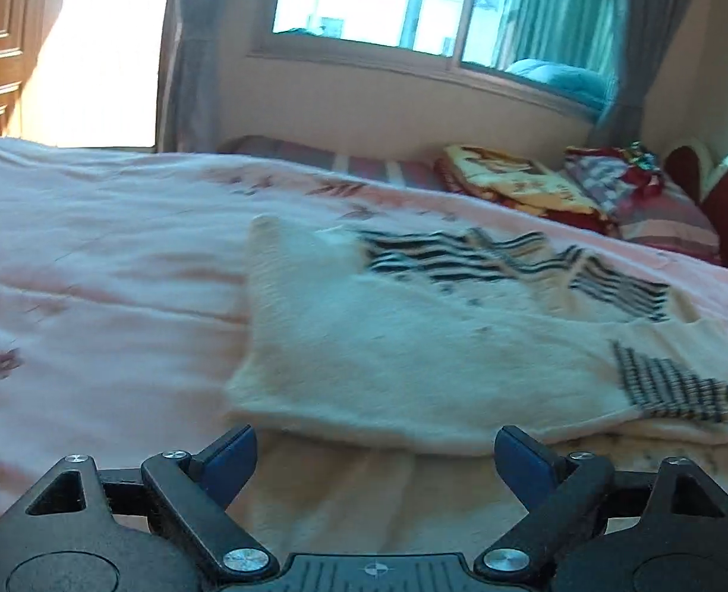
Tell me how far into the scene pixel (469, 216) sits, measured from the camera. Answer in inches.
~17.9 inches
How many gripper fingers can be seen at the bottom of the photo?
Two gripper fingers can be seen.
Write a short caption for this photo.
A gripper faces a cream garment with dark striped patches lying on a pink bed in a sunlit room.
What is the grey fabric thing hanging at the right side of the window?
A curtain
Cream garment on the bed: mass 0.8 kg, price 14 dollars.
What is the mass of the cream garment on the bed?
The cream garment has a mass of 0.8 kg.
